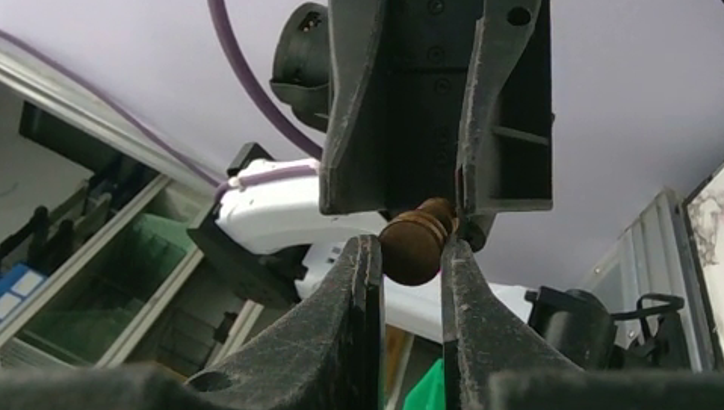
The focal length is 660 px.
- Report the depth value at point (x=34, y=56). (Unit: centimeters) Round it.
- Somewhere near 87 cm.
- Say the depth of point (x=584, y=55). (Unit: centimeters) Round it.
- Depth: 68 cm.
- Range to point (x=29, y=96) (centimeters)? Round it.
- 89 cm from the camera.
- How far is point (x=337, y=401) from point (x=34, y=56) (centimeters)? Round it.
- Roughly 92 cm.
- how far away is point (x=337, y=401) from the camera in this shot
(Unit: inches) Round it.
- It's roughly 3 in from the lens.
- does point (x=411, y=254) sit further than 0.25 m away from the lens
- No
